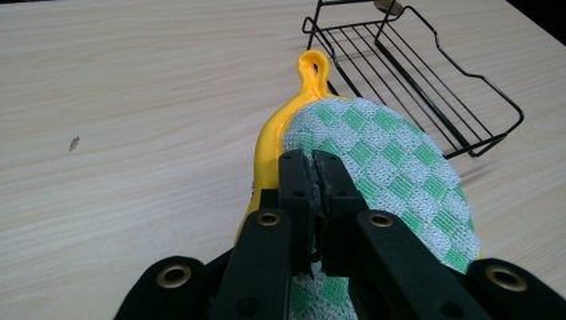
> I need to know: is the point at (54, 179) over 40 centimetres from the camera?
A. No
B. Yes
A
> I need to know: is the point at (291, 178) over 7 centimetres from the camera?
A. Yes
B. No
A
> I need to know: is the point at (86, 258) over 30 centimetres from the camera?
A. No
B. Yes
A
